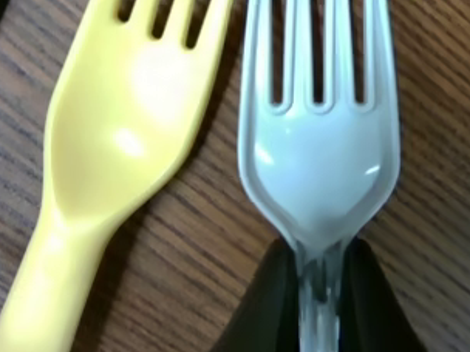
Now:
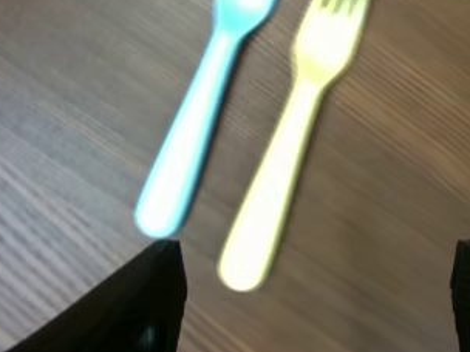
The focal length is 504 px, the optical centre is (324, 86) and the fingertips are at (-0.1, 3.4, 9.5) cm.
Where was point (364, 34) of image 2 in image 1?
[224, 89]
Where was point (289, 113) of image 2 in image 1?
[22, 296]
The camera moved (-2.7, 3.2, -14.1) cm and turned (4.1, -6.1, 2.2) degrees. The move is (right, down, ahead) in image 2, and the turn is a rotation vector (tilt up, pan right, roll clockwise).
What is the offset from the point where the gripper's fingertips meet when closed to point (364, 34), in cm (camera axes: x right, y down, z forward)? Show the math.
Same point in image 1: (224, 89)
Lens distortion: small
With the camera's turn undone = (224, 89) rotated by (-4.1, 6.1, -2.2) degrees = (279, 128)
Disparity in y = 128 - 34 = 94 px
Pixels from centre = 128 - 86 = 42 px
Depth = (focal length * move down - pixels from centre * move ahead) / disparity = (504 * 3.2 - 42 * (-14.1)) / 94 = (1612.8 - (-592.2)) / 94 = 2205 / 94 = 23.5 cm
Right of the camera = (x - centre x) * depth / focal length = (364 - 324) * 23.5 / 504 = 1.9 cm
Down from the camera = (y - centre y) * depth / focal length = (34 - 86) * 23.5 / 504 = -2.4 cm
Offset = (right, down, depth) - fingertips = (1.9, -2.4, 23.5) - (-0.1, 3.4, 9.5) = (2.0, -5.8, 14.0) cm
Between the fingers? no
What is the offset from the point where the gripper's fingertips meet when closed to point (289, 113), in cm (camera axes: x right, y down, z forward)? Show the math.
Same point in image 1: (22, 296)
Lens distortion: small
With the camera's turn undone = (22, 296) rotated by (-4.1, 6.1, -2.2) degrees = (91, 337)
Disparity in y = 337 - 113 = 224 px
Pixels from centre = 337 - 86 = 251 px
Depth = (focal length * move down - pixels from centre * move ahead) / disparity = (504 * 3.2 - 251 * (-14.1)) / 224 = (1612.8 - (-3539.1)) / 224 = 5151.9 / 224 = 23.0 cm
Right of the camera = (x - centre x) * depth / focal length = (289 - 324) * 23.0 / 504 = -1.6 cm
Down from the camera = (y - centre y) * depth / focal length = (113 - 86) * 23.0 / 504 = 1.2 cm
Offset = (right, down, depth) - fingertips = (-1.6, 1.2, 23.0) - (-0.1, 3.4, 9.5) = (-1.5, -2.2, 13.5) cm
Between the fingers? no
